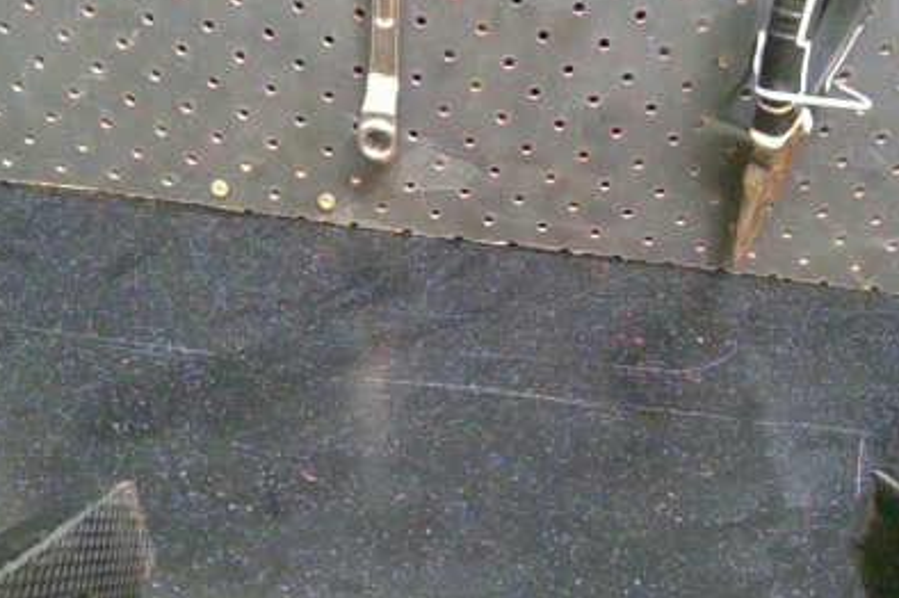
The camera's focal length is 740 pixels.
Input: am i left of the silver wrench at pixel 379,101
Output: no
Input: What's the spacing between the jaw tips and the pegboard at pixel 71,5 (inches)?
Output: 12.3 in
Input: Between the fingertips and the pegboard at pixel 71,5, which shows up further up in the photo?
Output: the pegboard at pixel 71,5
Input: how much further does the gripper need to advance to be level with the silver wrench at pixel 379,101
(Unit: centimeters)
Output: 22.8 cm
